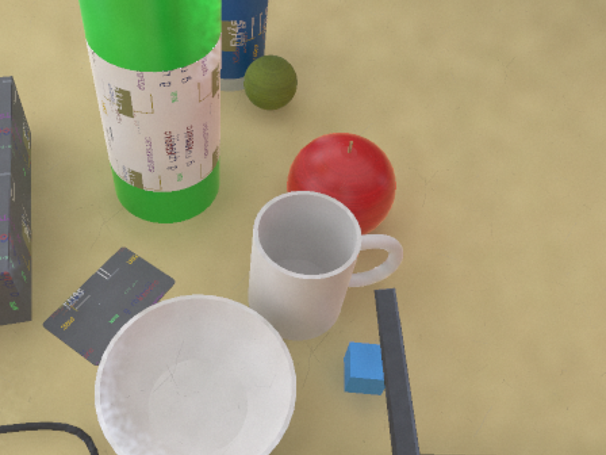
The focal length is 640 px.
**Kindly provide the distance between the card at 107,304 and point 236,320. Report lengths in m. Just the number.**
0.102

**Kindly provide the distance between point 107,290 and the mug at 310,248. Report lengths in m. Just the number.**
0.154

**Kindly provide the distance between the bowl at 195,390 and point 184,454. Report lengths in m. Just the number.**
0.042

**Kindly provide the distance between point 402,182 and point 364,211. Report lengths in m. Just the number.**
0.107

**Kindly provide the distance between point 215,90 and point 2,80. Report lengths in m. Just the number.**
0.190

